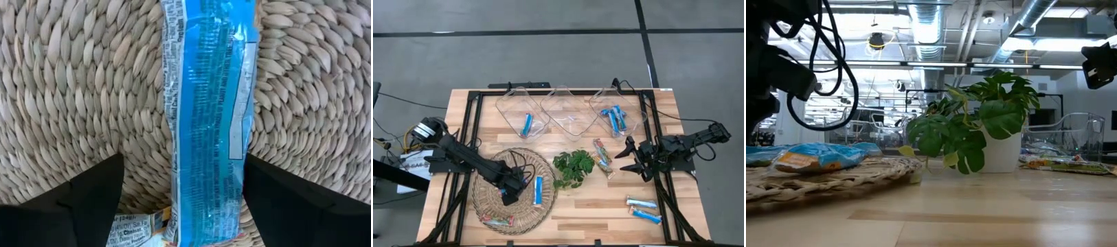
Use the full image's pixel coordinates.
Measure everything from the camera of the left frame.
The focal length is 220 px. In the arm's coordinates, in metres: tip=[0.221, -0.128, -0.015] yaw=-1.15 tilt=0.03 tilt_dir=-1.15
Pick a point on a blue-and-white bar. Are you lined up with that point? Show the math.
Blue-and-white bar: at (208, 81)
Going straight down, the gripper lands at: (183, 164)
Error right in the picture ~ 0.006 m
Error up in the picture ~ 0.043 m
Picture right, in the arm's axes = (cos(yaw), sin(yaw)) = (cos(-1.15), sin(-1.15)) = (0.408, -0.913)
Picture up, in the arm's axes = (-sin(yaw), cos(yaw)) = (0.913, 0.408)
Move = error right * picture right + error up * picture up = 0.006 * (0.408, -0.913) + 0.043 * (0.913, 0.408) = (0.042, 0.012) m
Target = tip + move = (0.221, -0.128) + (0.042, 0.012) = (0.263, -0.116) m
Length of the move = sqrt(0.042**2 + 0.012**2) = 0.044 m
Lined up (within 0.02 m)? 0.044 >= 0.02, so no
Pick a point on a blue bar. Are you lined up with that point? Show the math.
Blue bar: at (181, 171)
Going straight down, the gripper lands at: (183, 164)
Error right in the picture ~ -0.004 m
Error up in the picture ~ 0.009 m, ignoring height (the point only appears below the landing spot because of the viewpoint)
Picture right, in the arm's axes = (cos(yaw), sin(yaw)) = (cos(-1.15), sin(-1.15)) = (0.408, -0.913)
Picture up, in the arm's axes = (-sin(yaw), cos(yaw)) = (0.913, 0.408)
Move = error right * picture right + error up * picture up = -0.004 * (0.408, -0.913) + 0.009 * (0.913, 0.408) = (0.007, 0.007) m
Target = tip + move = (0.221, -0.128) + (0.007, 0.007) = (0.228, -0.121) m
Length of the move = sqrt(0.007**2 + 0.007**2) = 0.010 m
Lined up (within 0.02 m)? 0.010 < 0.02, so yes
